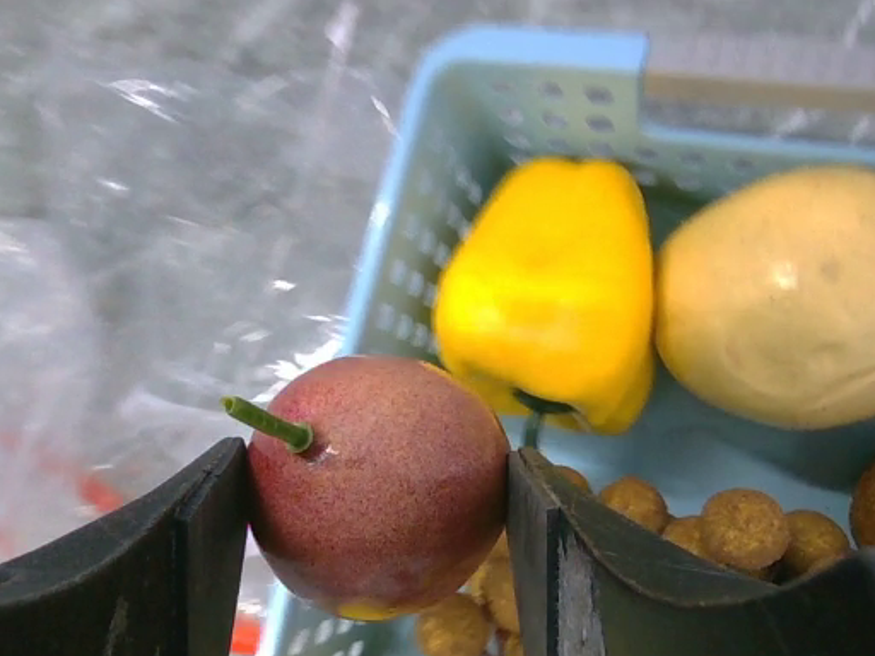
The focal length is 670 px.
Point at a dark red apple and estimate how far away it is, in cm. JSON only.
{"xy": [383, 477], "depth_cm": 12.3}
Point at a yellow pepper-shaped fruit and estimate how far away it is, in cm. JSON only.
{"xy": [551, 286], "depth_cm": 19.5}
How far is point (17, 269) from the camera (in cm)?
35.3
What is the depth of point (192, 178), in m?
0.325
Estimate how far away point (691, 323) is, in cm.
19.0
